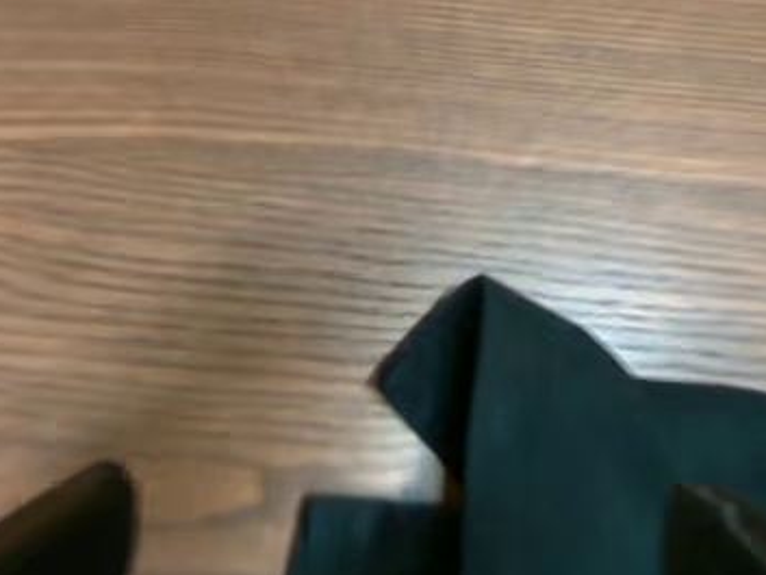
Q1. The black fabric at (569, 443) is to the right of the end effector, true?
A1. Yep.

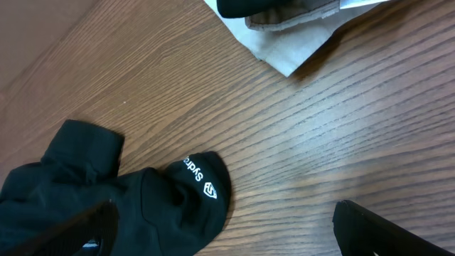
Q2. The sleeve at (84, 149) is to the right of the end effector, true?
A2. Nope.

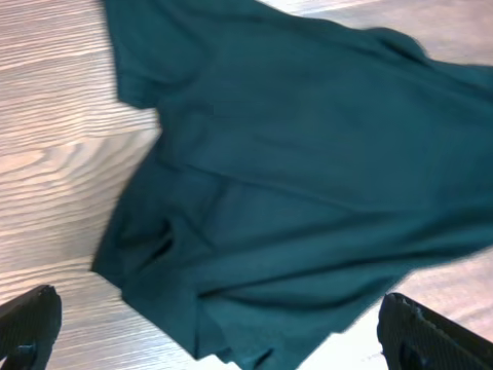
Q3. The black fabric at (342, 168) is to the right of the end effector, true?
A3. Yep.

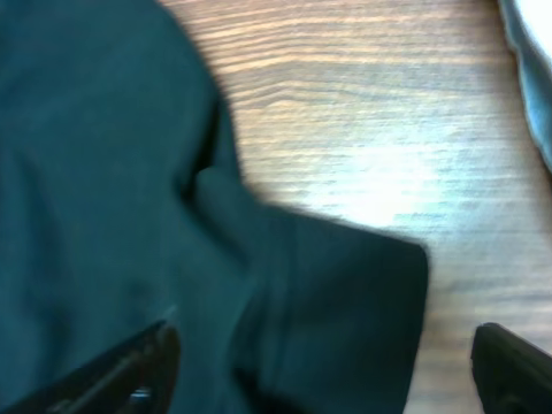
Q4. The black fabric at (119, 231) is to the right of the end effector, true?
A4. Nope.

